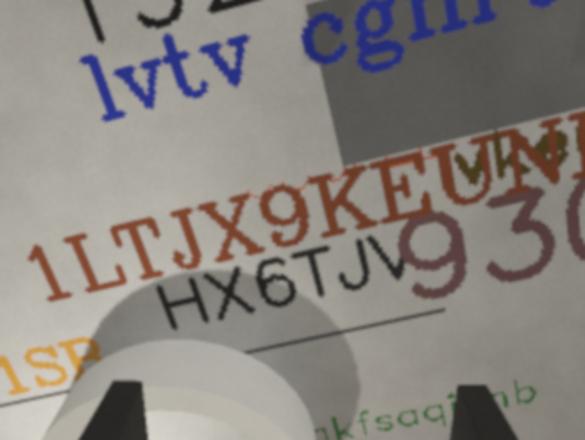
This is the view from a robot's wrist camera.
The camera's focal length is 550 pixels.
- depth reading for pixel column 20, row 199: 16 cm
- pixel column 371, row 213 z distance from camera: 17 cm
- pixel column 67, row 151 range from camera: 16 cm
- pixel column 169, row 172 depth: 16 cm
- pixel column 169, row 172 to pixel column 67, row 151 dist: 3 cm
- camera depth of pixel column 369, row 25: 15 cm
- distance from camera to pixel column 247, row 186: 16 cm
- pixel column 63, row 169 depth estimate: 16 cm
